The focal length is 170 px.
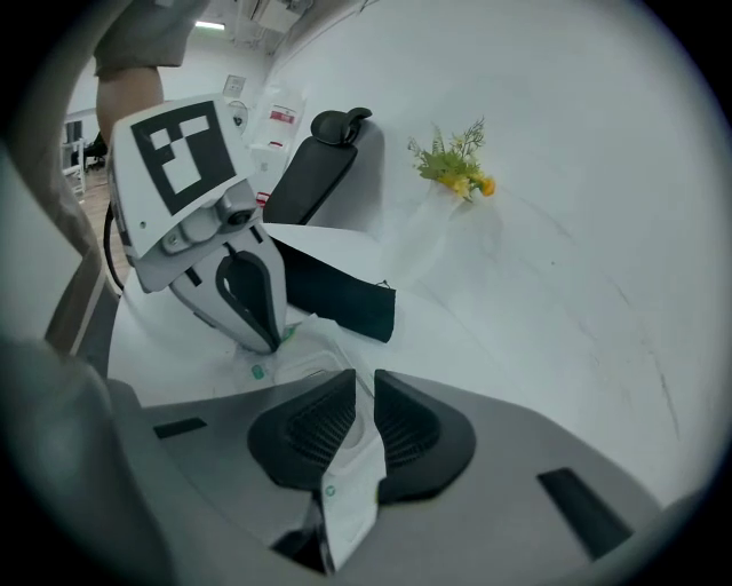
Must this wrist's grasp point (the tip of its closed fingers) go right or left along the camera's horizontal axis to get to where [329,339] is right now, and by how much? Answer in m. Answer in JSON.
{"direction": "left", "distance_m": 0.032}

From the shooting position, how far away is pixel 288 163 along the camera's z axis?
1.013 meters

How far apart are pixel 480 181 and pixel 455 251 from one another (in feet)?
0.570

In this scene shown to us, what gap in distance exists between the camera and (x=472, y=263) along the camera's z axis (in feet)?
1.230

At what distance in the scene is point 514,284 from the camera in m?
0.315

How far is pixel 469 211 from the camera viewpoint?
35.6cm

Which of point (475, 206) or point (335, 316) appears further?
point (475, 206)

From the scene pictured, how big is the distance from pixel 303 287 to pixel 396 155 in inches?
19.91

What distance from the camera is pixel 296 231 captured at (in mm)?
385

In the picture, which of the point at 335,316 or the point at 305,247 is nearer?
the point at 335,316

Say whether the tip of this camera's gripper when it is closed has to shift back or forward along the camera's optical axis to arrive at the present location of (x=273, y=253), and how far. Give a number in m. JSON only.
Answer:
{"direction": "forward", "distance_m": 0.039}

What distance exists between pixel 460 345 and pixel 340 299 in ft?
0.904

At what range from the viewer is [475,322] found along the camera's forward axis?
1.280ft

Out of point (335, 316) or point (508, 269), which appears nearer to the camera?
point (335, 316)

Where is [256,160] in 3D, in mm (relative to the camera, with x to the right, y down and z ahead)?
(-780, -906, 923)

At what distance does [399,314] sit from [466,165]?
0.990 ft

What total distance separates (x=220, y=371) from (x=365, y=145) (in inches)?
29.55

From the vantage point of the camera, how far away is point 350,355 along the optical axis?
0.563 feet

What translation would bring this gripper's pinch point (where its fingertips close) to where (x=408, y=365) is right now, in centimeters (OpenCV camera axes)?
(6.8, 6.1, 13.7)

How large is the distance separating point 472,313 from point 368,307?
0.291 metres

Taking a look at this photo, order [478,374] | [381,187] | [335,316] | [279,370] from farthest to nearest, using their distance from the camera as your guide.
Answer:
[381,187] > [478,374] > [335,316] > [279,370]

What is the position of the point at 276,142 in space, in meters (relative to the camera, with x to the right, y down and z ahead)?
(-0.663, -1.065, 0.938)

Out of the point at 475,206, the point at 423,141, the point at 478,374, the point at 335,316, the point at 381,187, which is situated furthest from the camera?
the point at 381,187

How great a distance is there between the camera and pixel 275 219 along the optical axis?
2.163ft

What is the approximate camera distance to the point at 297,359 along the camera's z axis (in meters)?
0.145

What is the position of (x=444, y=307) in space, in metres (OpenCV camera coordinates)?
(0.202, 0.047, 0.435)

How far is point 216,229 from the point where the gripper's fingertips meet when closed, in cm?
13.4
